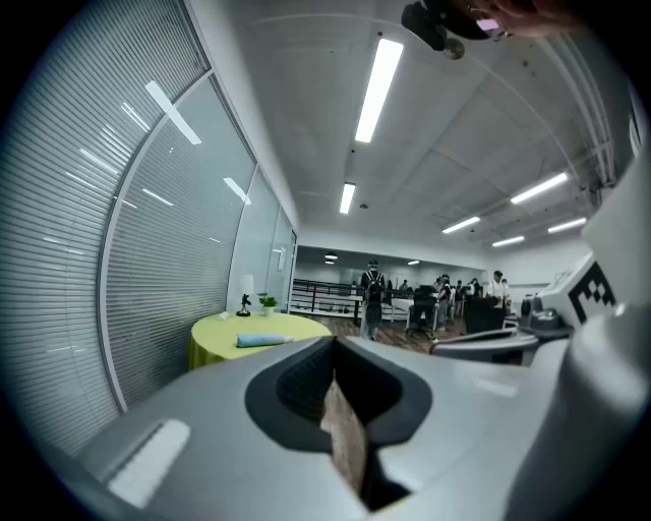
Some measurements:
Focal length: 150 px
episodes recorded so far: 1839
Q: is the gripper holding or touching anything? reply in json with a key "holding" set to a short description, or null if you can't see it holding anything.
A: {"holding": null}
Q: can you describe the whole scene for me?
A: it's a fisheye view of an office-like room with long ceiling lights and a wall of glass with blinds on the left. a round table with a yellow-green cloth holds a lamp, a small plant and a rolled blue item. several people are standing around further back, and grey equipment fills the foreground.
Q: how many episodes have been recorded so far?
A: 1839 episodes
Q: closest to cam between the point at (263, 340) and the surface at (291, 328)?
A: The point at (263, 340)
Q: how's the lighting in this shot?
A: bright, from ceiling strip lights
